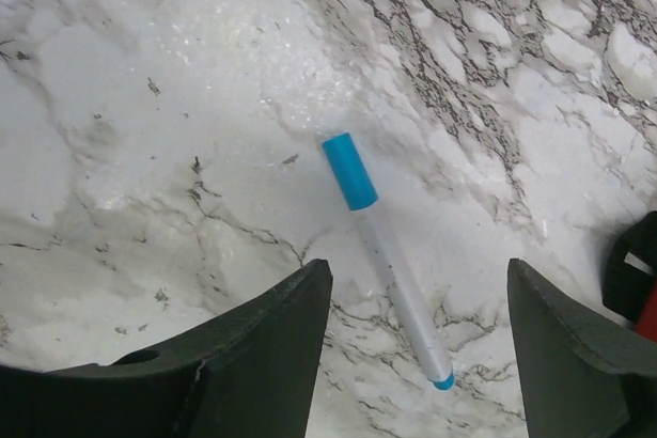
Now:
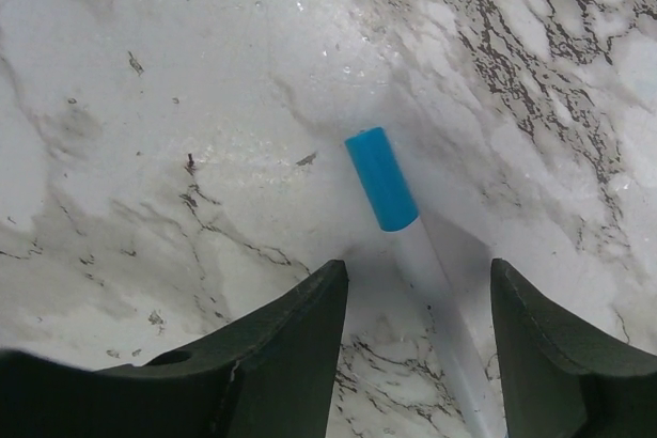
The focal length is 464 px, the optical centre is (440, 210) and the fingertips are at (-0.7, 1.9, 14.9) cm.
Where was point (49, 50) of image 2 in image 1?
[80, 77]
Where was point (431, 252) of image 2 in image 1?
[388, 225]
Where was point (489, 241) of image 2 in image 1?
[431, 217]
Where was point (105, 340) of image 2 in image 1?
[114, 318]
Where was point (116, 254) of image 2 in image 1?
[129, 242]
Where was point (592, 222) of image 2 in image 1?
[503, 200]
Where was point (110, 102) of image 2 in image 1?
[130, 117]
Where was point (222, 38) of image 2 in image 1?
[225, 68]
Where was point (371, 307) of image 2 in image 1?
[342, 274]
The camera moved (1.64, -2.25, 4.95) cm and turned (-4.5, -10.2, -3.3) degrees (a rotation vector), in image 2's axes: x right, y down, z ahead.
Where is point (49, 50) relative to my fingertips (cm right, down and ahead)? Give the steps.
In image 1: (80, 77)
Lens distortion: small
Without the rotation = (80, 77) rotated by (4.5, 10.2, 3.3) degrees = (198, 37)
Shift in x = 198 − 49 = 149 px
Pixels from centre = 198 − 440 = -242 px
Depth = (focal length × move right − pixels from centre × move ahead) / shift = (464 × 1.64 − (-242) × 4.95) / 149 = (760.96 − (-1197.9)) / 149 = 1958.86 / 149 = 13.1 cm
Right of the camera ≈ -11.2 cm
Down from the camera ≈ -4.6 cm
From the fingertips = (right, down, depth) − fingertips = (-11.2, -4.6, 13.1) − (-0.7, 1.9, 14.9) = (-10.5, -6.5, -1.8) cm
Is that point where the fingertips would close? no
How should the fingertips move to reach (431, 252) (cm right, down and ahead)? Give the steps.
In image 1: (388, 225)
Lens distortion: small
Without the rotation = (388, 225) rotated by (4.5, 10.2, 3.3) degrees = (471, 188)
Shift in y = 188 − 252 = -64 px
Pixels from centre = 188 − 210 = -22 px
Depth = (focal length × move down − pixels from centre × move ahead) / shift = (464 × (-2.25) − (-22) × 4.95) / (-64) = (-1044 − (-108.9)) / (-64) = -935.1 / (-64) = 14.6 cm
Right of the camera = (x − centre x) × depth / focal length = (431 − 440) × 14.6 / 464 = -0.3 cm
Down from the camera = (y − centre y) × depth / focal length = (252 − 210) × 14.6 / 464 = 1.3 cm
From the fingertips = (right, down, depth) − fingertips = (-0.3, 1.3, 14.6) − (-0.7, 1.9, 14.9) = (0.4, -0.6, -0.3) cm
Is that point where the fingertips would close? yes
